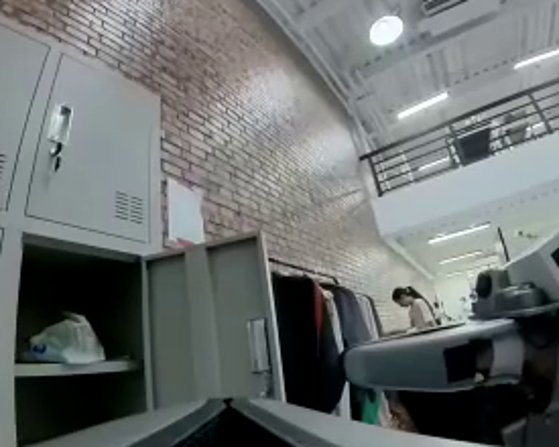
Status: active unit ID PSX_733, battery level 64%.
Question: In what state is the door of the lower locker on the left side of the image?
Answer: Wide open

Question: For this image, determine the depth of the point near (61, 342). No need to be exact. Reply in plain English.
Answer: From the lens, the point near (61, 342) is about 43 cm away.

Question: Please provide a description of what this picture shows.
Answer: The picture shows grey metal lockers beside a brick wall, with a rack of hanging clothes, a person with dark hair in the background, part of a robotic-looking machine on the right, and a railed upper level above.

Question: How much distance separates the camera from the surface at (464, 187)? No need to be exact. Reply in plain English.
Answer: The surface at (464, 187) appears at a camera distance of 449 cm.

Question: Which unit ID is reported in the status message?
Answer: PSX_733

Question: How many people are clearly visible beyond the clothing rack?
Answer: One person is clearly visible there.

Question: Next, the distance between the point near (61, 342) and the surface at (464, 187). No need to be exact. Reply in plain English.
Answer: The distance from the point near (61, 342) to the surface at (464, 187) is 523 cm.

